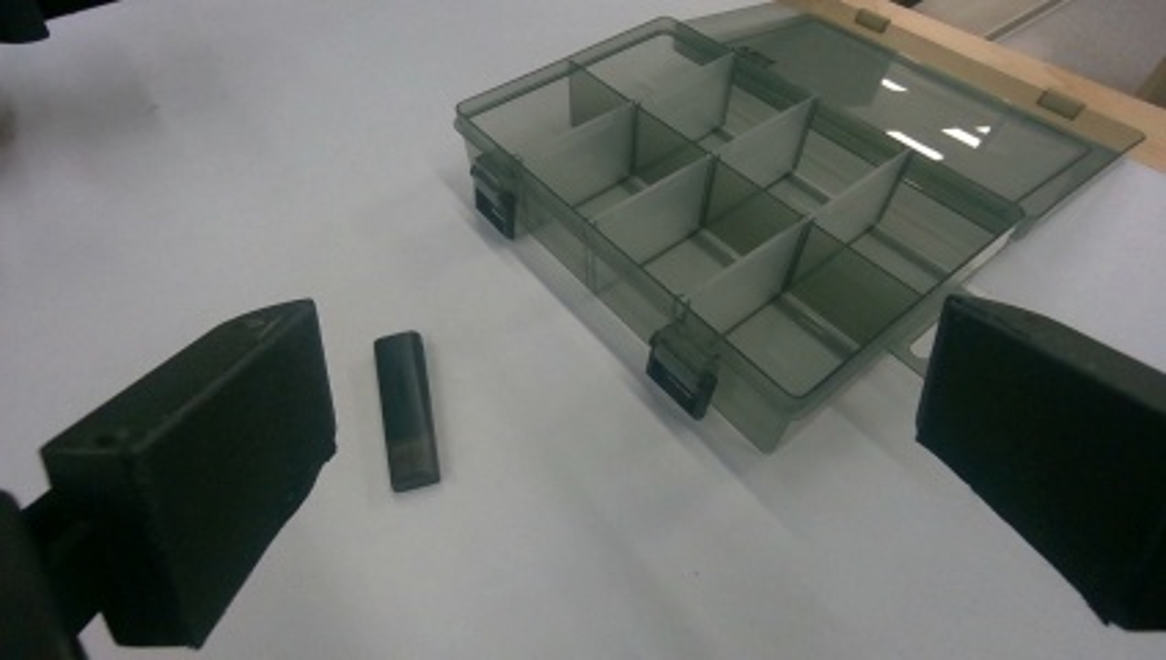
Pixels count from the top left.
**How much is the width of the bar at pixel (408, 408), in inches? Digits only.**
0.6

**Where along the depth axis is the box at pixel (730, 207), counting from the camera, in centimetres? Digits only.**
25.0

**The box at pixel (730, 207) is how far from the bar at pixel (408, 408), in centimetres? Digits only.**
15.1

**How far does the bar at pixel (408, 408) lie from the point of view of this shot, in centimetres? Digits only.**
21.1

